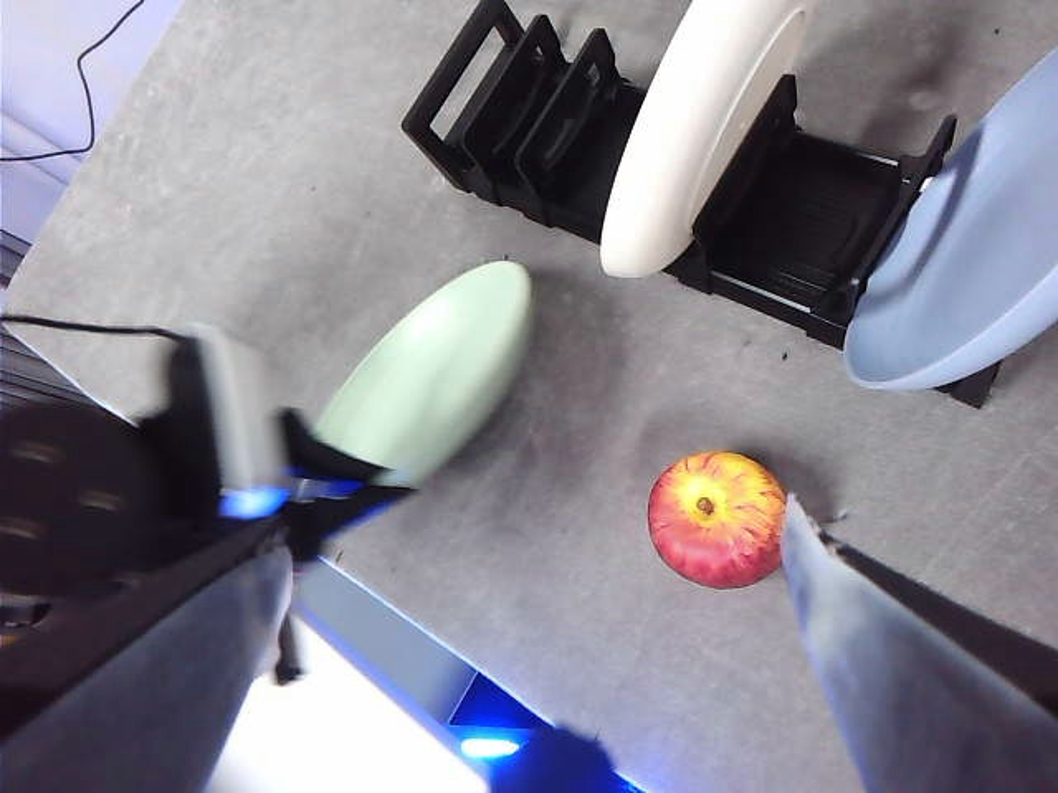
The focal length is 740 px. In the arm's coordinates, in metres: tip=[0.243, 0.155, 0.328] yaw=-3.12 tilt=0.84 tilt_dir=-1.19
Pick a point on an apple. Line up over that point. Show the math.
Apple: pixel (718, 504)
Going straight down, the gripper lands at: (747, 657)
Error right in the image ≈ -0.001 m
Error up in the image ≈ 0.069 m
Image right, in the arm's axes = (cos(yaw), sin(yaw)) = (cos(-3.12), sin(-3.12)) = (-1.000, -0.022)
Image up, in the arm's axes = (-sin(yaw), cos(yaw)) = (0.022, -1.000)
Move = error right · image right + error up · image up = -0.001 · (-1.000, -0.022) + 0.069 · (0.022, -1.000) = (0.003, -0.069) m
New position = tip + move = (0.243, 0.155) + (0.003, -0.069) = (0.246, 0.086) m
Length of the move = √(0.003² + (-0.069)²) = 0.069 m
Lined up already (within 0.02 m)? 0.069 ≥ 0.02, so no
